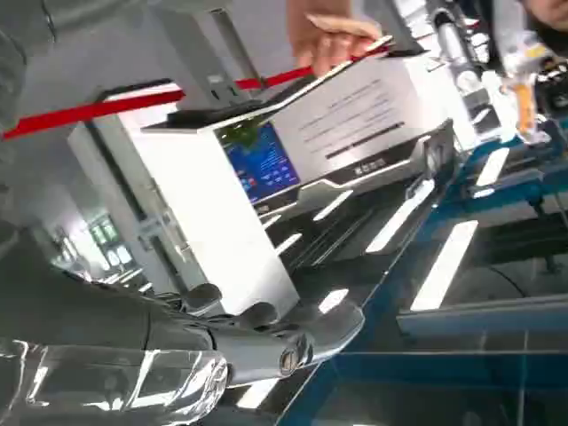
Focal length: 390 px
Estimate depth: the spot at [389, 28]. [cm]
314.7 centimetres

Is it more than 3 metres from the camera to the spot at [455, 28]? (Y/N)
N

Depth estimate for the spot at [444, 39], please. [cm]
175.8 centimetres

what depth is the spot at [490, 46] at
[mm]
1677 millimetres

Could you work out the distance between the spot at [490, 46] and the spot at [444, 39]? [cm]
19.4 centimetres

